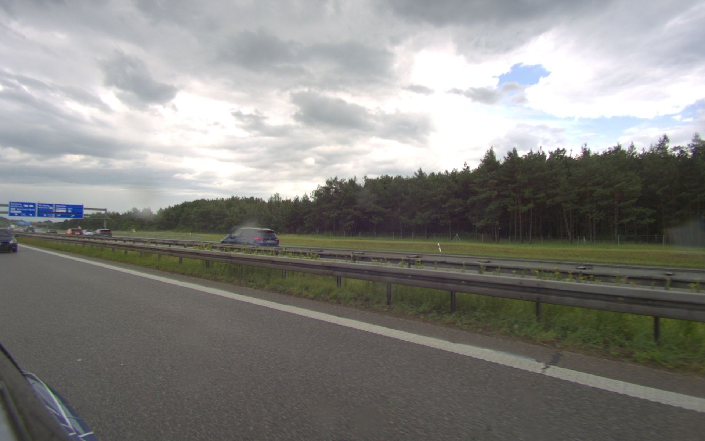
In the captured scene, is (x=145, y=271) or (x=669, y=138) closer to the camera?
(x=145, y=271)

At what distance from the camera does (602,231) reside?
5239 centimetres

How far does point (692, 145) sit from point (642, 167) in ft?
19.7

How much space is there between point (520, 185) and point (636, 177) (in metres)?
11.8

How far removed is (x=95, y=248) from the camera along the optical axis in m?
20.3

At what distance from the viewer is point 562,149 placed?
59.3m

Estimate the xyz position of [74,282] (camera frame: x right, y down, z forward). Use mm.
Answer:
(-7063, 1593, 9492)

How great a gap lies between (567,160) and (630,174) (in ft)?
59.8

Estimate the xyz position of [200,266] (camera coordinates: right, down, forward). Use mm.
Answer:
(-5023, 1588, 12571)

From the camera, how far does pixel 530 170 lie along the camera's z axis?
48434mm

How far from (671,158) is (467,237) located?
25.6 meters

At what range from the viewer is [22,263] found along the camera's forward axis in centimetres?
1497

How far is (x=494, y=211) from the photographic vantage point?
48.9 m

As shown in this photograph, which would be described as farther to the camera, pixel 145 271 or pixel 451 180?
pixel 451 180

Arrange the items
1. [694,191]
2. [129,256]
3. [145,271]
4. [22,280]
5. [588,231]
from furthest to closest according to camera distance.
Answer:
[588,231] → [694,191] → [129,256] → [145,271] → [22,280]

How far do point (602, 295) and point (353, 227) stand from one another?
64.1m

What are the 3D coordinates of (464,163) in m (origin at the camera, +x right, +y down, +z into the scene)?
(20.99, -9.61, 65.39)

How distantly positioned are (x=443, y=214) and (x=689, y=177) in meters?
27.7

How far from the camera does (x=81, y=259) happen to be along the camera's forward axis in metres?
16.8

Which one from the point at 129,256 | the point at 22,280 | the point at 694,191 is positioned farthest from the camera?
the point at 694,191

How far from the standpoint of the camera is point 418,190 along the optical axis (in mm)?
55464

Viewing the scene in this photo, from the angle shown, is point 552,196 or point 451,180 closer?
point 552,196

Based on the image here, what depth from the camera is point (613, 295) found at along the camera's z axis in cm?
443
